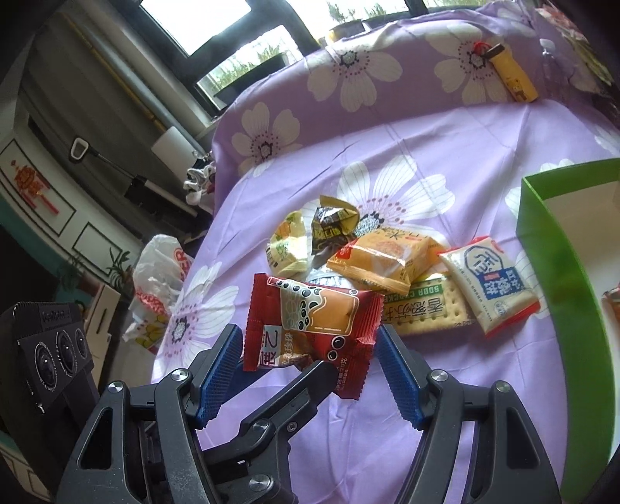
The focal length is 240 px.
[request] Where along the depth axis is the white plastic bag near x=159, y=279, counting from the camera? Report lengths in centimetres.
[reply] about 64.6 centimetres
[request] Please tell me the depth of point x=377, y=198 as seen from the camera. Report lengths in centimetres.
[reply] about 30.3 centimetres
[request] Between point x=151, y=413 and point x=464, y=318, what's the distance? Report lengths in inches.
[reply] about 8.1 inches
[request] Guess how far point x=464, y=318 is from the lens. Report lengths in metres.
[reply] about 0.158 metres
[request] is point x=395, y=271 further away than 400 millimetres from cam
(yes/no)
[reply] no
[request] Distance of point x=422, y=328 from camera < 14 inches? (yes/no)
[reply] yes
